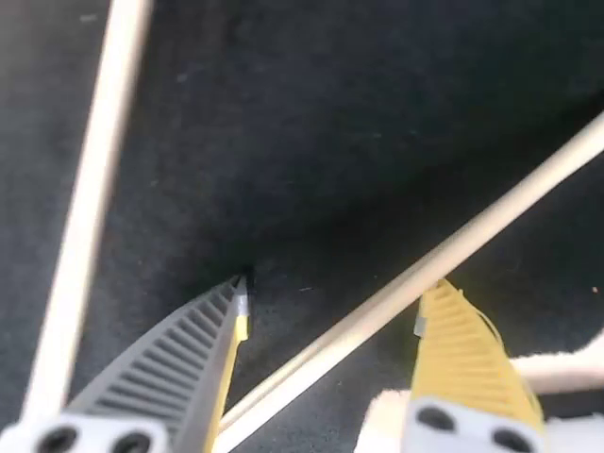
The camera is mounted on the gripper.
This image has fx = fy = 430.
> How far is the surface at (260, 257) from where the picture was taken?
Maybe 12.4 centimeters.
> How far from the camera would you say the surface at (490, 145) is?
Somewhere near 10.8 centimeters.
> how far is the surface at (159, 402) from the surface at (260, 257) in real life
Best guess: 5.1 centimeters.
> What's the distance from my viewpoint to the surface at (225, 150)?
Approximately 11.3 centimeters.
